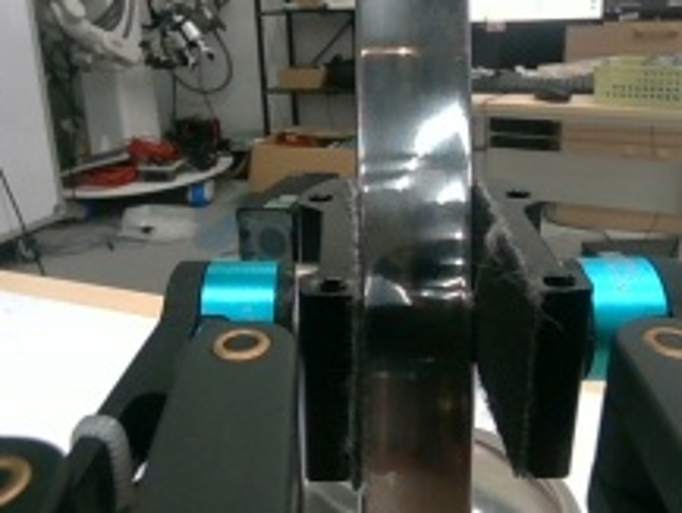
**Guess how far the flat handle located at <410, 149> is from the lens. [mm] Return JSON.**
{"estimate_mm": 93}

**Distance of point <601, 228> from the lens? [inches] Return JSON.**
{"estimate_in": 100.4}

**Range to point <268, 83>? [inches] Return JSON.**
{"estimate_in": 138.6}

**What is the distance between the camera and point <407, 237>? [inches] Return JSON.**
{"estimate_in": 3.7}

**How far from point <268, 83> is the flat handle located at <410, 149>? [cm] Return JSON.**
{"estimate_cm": 356.2}

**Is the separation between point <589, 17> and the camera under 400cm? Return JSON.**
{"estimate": true}

